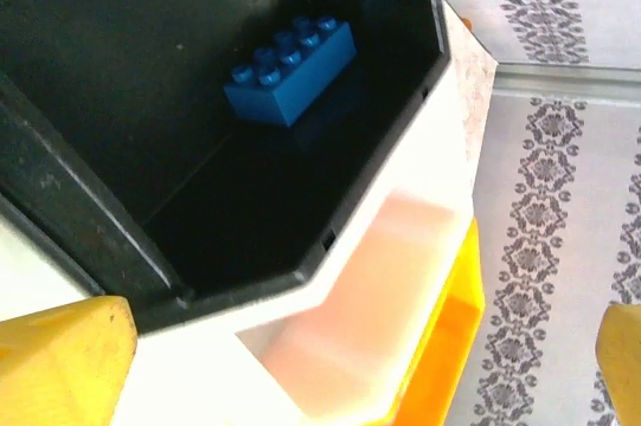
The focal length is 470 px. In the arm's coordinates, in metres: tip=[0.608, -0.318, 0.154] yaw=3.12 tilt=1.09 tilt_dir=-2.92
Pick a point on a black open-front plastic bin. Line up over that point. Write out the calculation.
Black open-front plastic bin: at (111, 45)
Going straight down, the gripper lands at: (111, 240)
Offset right in the image ≈ 0.032 m
Offset up in the image ≈ 0.055 m
Image right, in the arm's axes = (cos(yaw), sin(yaw)) = (cos(3.12), sin(3.12)) = (-1.000, 0.022)
Image up, in the arm's axes = (-sin(yaw), cos(yaw)) = (-0.022, -1.000)
Move = offset right × image right + offset up × image up = 0.032 × (-1.000, 0.022) + 0.055 × (-0.022, -1.000) = (-0.033, -0.054) m
Goal = tip + move = (0.608, -0.318) + (-0.033, -0.054) = (0.575, -0.372) m
Length of the move = √((-0.033)² + (-0.054)²) = 0.063 m
Lined up to begin with (within 0.02 m)? 0.063 ≥ 0.02, so no
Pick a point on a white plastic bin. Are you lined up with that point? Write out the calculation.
White plastic bin: at (389, 246)
Going straight down, the gripper lands at: (111, 240)
Offset right in the image ≈ 0.182 m
Offset up in the image ≈ -0.074 m
Image right, in the arm's axes = (cos(yaw), sin(yaw)) = (cos(3.12), sin(3.12)) = (-1.000, 0.022)
Image up, in the arm's axes = (-sin(yaw), cos(yaw)) = (-0.022, -1.000)
Move = offset right × image right + offset up × image up = 0.182 × (-1.000, 0.022) + (-0.074) × (-0.022, -1.000) = (-0.180, 0.078) m
Goal = tip + move = (0.608, -0.318) + (-0.180, 0.078) = (0.428, -0.240) m
Length of the move = √((-0.180)² + 0.078²) = 0.196 m
Lined up (within 0.02 m)? 0.196 ≥ 0.02, so no
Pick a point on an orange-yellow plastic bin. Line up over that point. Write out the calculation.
Orange-yellow plastic bin: at (448, 340)
Going straight down, the gripper lands at: (111, 240)
Offset right in the image ≈ 0.245 m
Offset up in the image ≈ -0.175 m
Image right, in the arm's axes = (cos(yaw), sin(yaw)) = (cos(3.12), sin(3.12)) = (-1.000, 0.022)
Image up, in the arm's axes = (-sin(yaw), cos(yaw)) = (-0.022, -1.000)
Move = offset right × image right + offset up × image up = 0.245 × (-1.000, 0.022) + (-0.175) × (-0.022, -1.000) = (-0.241, 0.180) m
Goal = tip + move = (0.608, -0.318) + (-0.241, 0.180) = (0.367, -0.138) m
Length of the move = √((-0.241)² + 0.180²) = 0.301 m
Lined up to begin with (within 0.02 m)? 0.301 ≥ 0.02, so no
